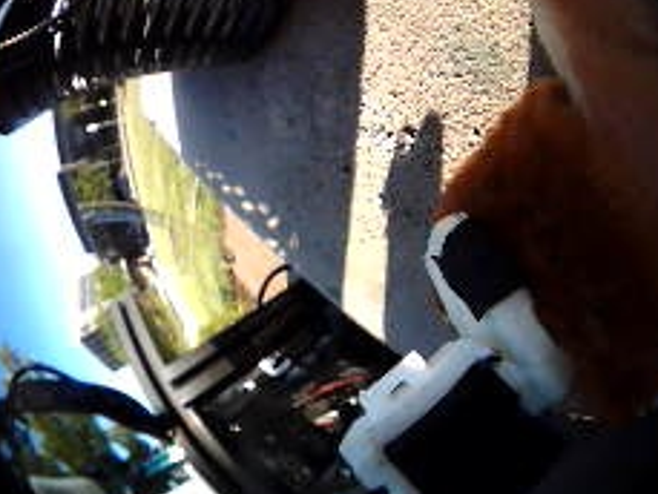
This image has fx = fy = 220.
What distance separates the spot at x=489, y=142 from the camera in millimetres? Number only.
60
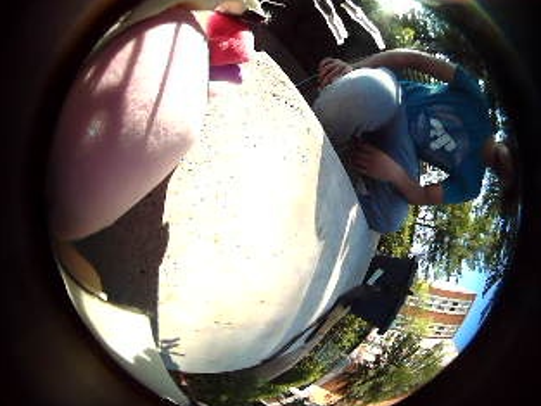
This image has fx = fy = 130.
What distance separates the spot at x=229, y=227 from the camera in millimetres? Number only.
112
